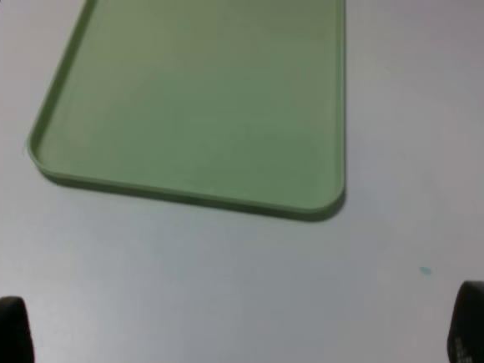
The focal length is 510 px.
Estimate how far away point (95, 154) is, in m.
0.427
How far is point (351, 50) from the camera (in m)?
0.513
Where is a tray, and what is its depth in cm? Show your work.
Location: (200, 101)
Endpoints: (41, 109), (345, 110)
Apparent size = √((345 − 41)² + (110 − 109)²) = 304 px
Physical size ≈ 26.9 cm
Distance = focal length × physical size ÷ apparent size = 510 × 26.9 ÷ 304 = 45.1 cm
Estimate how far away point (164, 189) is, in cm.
40.8
